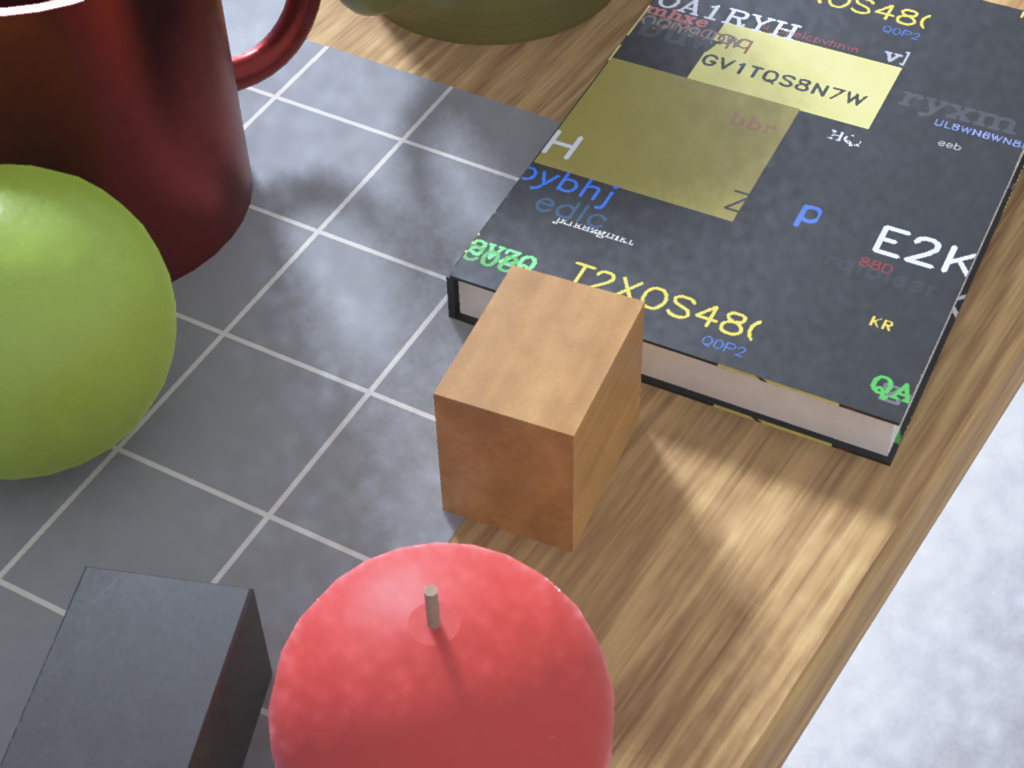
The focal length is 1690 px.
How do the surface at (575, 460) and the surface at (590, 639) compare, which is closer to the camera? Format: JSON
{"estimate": "surface at (590, 639)"}

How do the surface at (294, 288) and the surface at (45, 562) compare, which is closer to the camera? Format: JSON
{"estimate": "surface at (45, 562)"}

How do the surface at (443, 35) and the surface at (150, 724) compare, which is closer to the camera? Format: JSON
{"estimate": "surface at (150, 724)"}

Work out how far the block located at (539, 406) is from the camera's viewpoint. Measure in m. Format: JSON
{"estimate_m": 0.372}

